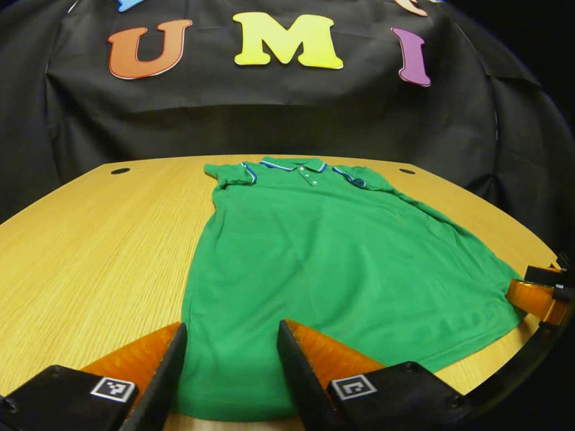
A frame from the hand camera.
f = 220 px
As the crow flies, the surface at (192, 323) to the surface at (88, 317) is 84mm.
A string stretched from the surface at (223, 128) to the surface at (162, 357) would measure 609mm.
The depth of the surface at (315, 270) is 183mm.
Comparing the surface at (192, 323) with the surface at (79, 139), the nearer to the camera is the surface at (192, 323).
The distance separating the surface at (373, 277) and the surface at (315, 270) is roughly 53mm.
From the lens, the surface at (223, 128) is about 552mm away.
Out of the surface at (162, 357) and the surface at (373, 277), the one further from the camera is the surface at (373, 277).
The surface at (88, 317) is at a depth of 93mm.
